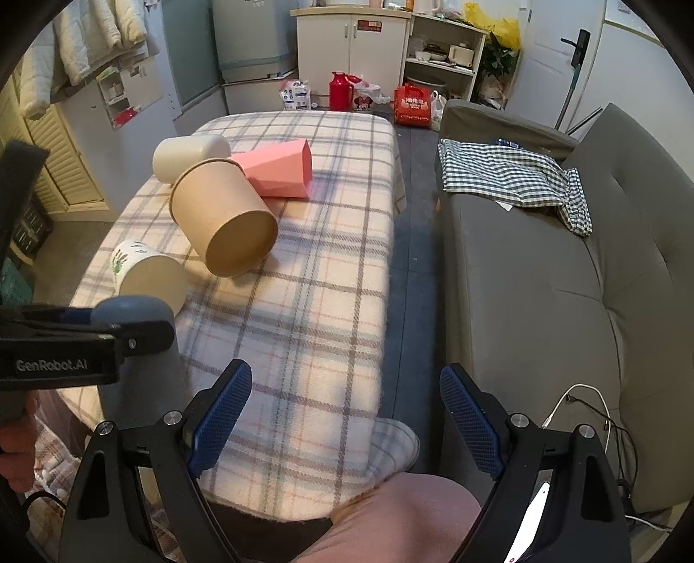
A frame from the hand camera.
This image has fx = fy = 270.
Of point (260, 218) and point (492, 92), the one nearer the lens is point (260, 218).
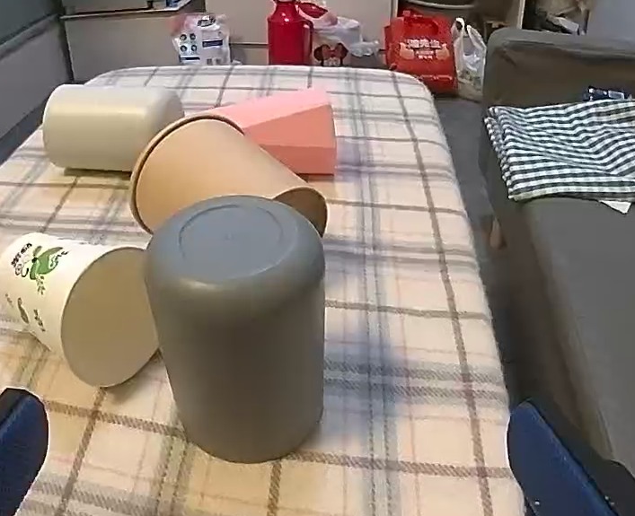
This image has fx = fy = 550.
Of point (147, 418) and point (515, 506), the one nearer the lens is point (515, 506).
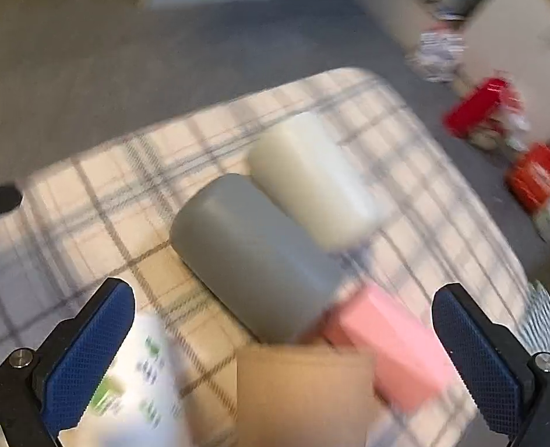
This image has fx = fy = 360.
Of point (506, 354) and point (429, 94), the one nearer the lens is point (506, 354).
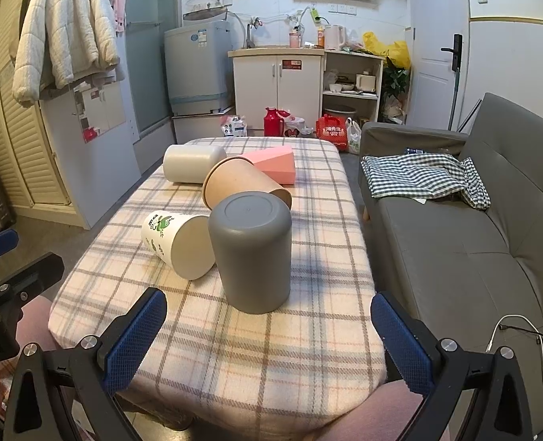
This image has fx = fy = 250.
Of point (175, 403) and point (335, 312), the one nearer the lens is point (175, 403).
